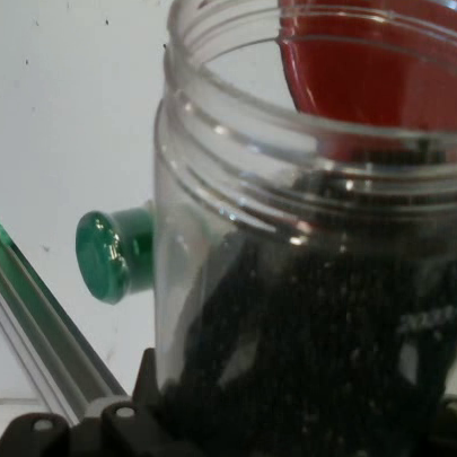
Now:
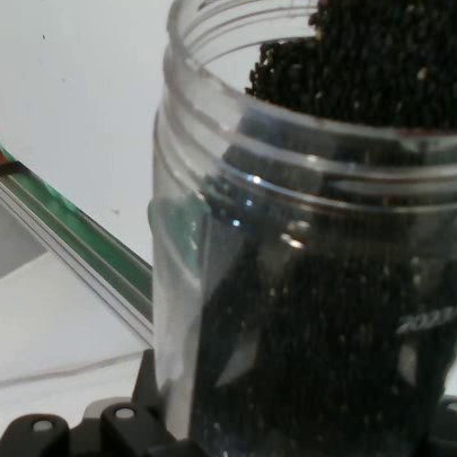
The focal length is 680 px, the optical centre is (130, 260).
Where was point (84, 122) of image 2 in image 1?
[42, 156]
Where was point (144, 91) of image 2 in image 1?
[109, 142]
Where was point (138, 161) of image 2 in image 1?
[83, 207]
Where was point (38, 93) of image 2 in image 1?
[7, 117]
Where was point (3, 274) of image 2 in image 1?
out of view
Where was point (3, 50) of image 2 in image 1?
out of view
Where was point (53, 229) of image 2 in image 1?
out of view
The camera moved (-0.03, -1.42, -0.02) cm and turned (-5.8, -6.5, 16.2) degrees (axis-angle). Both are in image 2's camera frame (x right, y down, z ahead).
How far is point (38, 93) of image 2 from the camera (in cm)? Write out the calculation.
In image 1: (7, 117)
Lens distortion: small
With the camera's turn undone = (7, 117) rotated by (5.8, 6.5, -16.2) degrees = (38, 77)
Disparity in y = 77 - 93 = -16 px
Pixels from centre = 77 - 260 = -183 px
Depth = (focal length × move down - pixels from centre × move ahead) / disparity = (680 × (-1.42) - (-183) × (-0.02)) / (-16) = (-965.6 - 3.66) / (-16) = -969.26 / (-16) = 60.6 cm
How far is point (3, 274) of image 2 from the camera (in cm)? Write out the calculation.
In image 1: out of view, so can't triangulate
Depth ≈ 93.0 cm
